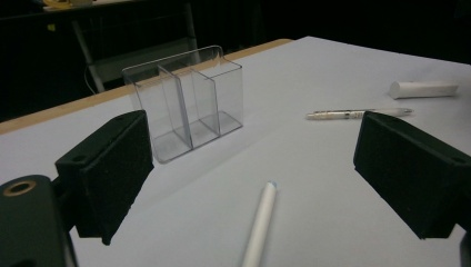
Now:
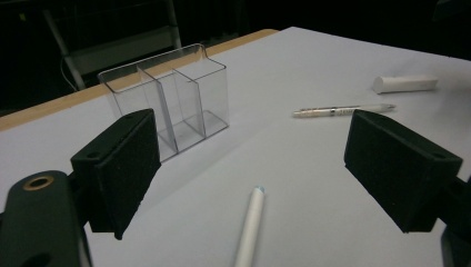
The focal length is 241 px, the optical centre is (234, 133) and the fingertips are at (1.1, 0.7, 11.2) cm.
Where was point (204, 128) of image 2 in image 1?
[219, 127]
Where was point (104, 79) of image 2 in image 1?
[127, 75]
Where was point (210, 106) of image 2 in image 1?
[225, 107]
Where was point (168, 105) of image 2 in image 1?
[185, 103]
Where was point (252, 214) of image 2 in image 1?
[264, 207]
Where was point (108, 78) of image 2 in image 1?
[130, 74]
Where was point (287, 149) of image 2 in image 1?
[300, 149]
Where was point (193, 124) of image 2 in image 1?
[208, 123]
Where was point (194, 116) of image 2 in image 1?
[210, 116]
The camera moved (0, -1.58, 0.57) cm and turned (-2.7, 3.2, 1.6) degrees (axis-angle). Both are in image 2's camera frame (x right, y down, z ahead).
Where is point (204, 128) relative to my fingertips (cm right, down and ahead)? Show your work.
Same point in image 1: (219, 127)
Lens distortion: small
Without the rotation = (219, 127) rotated by (2.7, -3.2, -1.6) degrees = (205, 116)
Parallax in y = 116 - 128 = -12 px
Pixels from centre = 116 - 133 = -17 px
Depth = (focal length · move down - pixels from centre · move ahead) / parallax = (241 · (-1.58) - (-17) · 0.57) / (-12) = (-380.78 - (-9.69)) / (-12) = -371.09 / (-12) = 30.9 cm
Right of the camera = (x - centre x) · depth / focal length = (204 - 234) · 30.9 / 241 = -3.8 cm
Down from the camera = (y - centre y) · depth / focal length = (128 - 133) · 30.9 / 241 = -0.6 cm
Offset = (right, down, depth) - fingertips = (-3.8, -0.6, 30.9) - (1.1, 0.7, 11.2) = (-4.9, -1.3, 19.7) cm
Between the fingers? no
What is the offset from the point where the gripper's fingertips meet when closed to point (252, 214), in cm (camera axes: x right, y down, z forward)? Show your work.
Same point in image 1: (264, 207)
Lens distortion: small
Without the rotation = (264, 207) rotated by (2.7, -3.2, -1.6) degrees = (252, 194)
Parallax in y = 194 - 214 = -20 px
Pixels from centre = 194 - 133 = 61 px
Depth = (focal length · move down - pixels from centre · move ahead) / parallax = (241 · (-1.58) - 61 · 0.57) / (-20) = (-380.78 - 34.77) / (-20) = -415.55 / (-20) = 20.8 cm
Right of the camera = (x - centre x) · depth / focal length = (252 - 234) · 20.8 / 241 = 1.6 cm
Down from the camera = (y - centre y) · depth / focal length = (214 - 133) · 20.8 / 241 = 7.0 cm
Offset = (right, down, depth) - fingertips = (1.6, 7.0, 20.8) - (1.1, 0.7, 11.2) = (0.5, 6.3, 9.6) cm
Between the fingers? no
